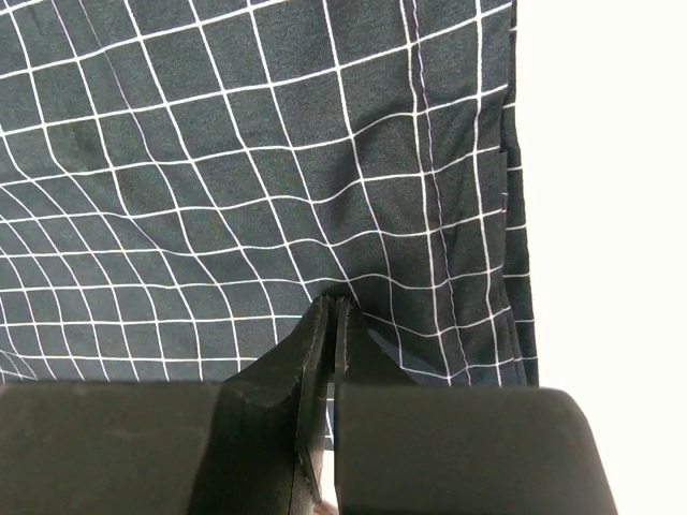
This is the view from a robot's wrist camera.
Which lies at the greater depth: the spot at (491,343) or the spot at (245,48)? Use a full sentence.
Of the spot at (491,343) and the spot at (245,48), the one farther from the camera is the spot at (491,343).
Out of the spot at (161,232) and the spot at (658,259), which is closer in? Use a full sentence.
Of the spot at (161,232) and the spot at (658,259), the lower depth value goes to the spot at (658,259).
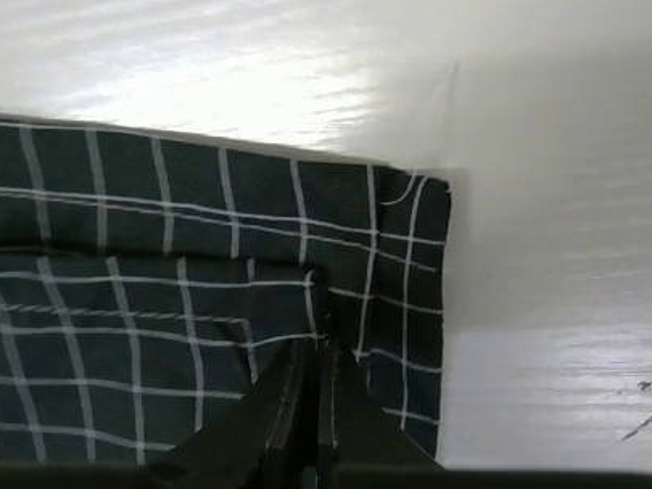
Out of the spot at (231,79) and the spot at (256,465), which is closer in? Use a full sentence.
Of the spot at (231,79) and the spot at (256,465), the lower depth value goes to the spot at (256,465).
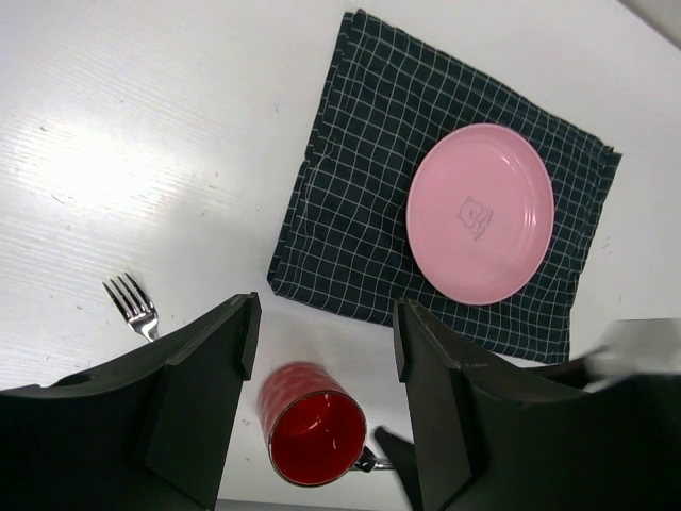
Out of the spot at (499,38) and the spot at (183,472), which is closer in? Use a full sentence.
Of the spot at (499,38) and the spot at (183,472), the lower depth value goes to the spot at (183,472).
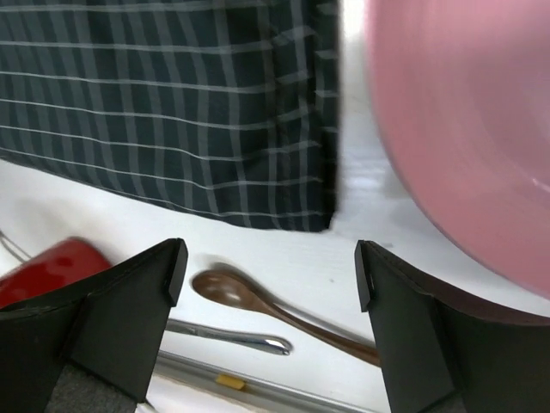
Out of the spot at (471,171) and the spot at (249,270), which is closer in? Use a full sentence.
Of the spot at (471,171) and the spot at (249,270), the lower depth value goes to the spot at (471,171).
